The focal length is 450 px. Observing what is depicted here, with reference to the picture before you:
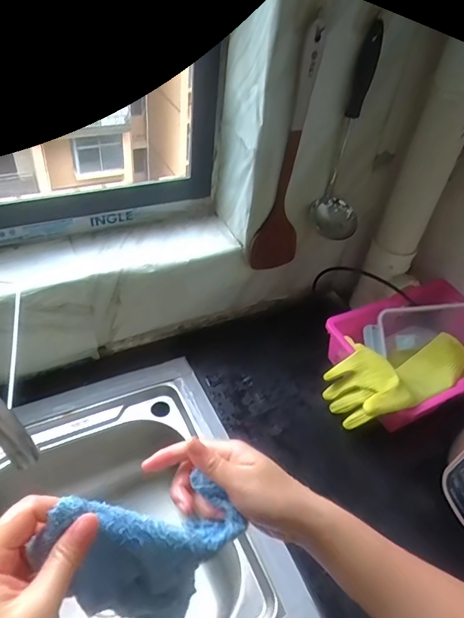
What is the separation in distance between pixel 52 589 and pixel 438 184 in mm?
690

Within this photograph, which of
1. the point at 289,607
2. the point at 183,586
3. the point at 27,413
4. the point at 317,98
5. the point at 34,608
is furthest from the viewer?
the point at 27,413

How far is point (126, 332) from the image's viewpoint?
762 millimetres

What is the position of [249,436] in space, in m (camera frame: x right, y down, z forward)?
(0.027, 0.196, 0.693)

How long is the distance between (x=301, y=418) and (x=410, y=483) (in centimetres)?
18.4

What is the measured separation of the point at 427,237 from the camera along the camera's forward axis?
1.117 meters

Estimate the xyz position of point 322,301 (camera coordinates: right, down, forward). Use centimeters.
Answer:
(17.4, -1.5, 86.8)

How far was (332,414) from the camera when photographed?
0.727 m

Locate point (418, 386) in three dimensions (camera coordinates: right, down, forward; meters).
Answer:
(0.295, 0.123, 0.715)

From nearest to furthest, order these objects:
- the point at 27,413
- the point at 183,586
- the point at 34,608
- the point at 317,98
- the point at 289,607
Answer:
the point at 34,608, the point at 183,586, the point at 289,607, the point at 317,98, the point at 27,413

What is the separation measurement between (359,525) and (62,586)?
0.730 feet

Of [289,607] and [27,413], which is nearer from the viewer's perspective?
[289,607]

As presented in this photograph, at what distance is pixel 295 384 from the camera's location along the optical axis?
76.2cm

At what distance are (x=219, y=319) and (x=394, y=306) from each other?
1.043 feet

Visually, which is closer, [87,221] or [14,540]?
[14,540]

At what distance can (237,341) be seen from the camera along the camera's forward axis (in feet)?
2.923

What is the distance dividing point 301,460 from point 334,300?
348mm

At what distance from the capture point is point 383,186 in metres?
0.750

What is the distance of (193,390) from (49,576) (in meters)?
0.486

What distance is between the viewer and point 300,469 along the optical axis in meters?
0.667

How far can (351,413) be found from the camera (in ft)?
2.297

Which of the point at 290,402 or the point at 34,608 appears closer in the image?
the point at 34,608

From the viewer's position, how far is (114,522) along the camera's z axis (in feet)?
0.985
